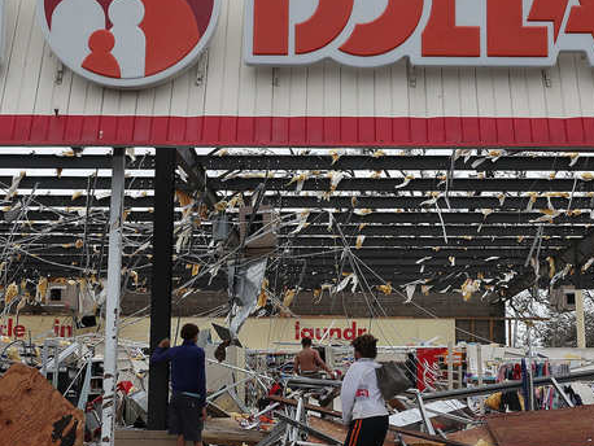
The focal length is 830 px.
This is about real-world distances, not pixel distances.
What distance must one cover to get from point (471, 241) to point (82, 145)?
51.9 ft

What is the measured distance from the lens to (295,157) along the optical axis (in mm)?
14798

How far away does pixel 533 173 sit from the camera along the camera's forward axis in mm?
16193

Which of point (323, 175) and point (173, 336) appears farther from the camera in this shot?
point (173, 336)

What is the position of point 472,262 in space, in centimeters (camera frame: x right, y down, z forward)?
(540, 122, 2545)

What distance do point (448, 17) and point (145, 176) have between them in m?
9.38

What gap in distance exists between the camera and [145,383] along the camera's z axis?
56.3ft

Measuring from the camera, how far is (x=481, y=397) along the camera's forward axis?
58.8 feet

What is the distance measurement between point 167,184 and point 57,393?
3.08 m

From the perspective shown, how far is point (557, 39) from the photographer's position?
8.27 meters

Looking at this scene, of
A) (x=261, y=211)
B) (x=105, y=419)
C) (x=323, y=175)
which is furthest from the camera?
(x=323, y=175)

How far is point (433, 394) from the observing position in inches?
496

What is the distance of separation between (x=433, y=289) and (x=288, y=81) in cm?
2609

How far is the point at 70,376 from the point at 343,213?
721cm

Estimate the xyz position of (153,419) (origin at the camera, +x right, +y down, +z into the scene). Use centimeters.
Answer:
(-188, 258, 1092)

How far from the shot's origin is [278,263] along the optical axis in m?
20.6

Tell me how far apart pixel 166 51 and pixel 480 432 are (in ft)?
24.2

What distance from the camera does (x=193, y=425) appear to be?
33.6 feet

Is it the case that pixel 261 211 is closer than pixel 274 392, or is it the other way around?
pixel 261 211

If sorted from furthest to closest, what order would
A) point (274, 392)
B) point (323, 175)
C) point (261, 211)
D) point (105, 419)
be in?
point (274, 392) → point (323, 175) → point (261, 211) → point (105, 419)

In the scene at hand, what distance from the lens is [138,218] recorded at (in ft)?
65.5

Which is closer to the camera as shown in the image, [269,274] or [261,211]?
[261,211]

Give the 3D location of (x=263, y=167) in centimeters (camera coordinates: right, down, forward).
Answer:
(-59, -99, 1507)
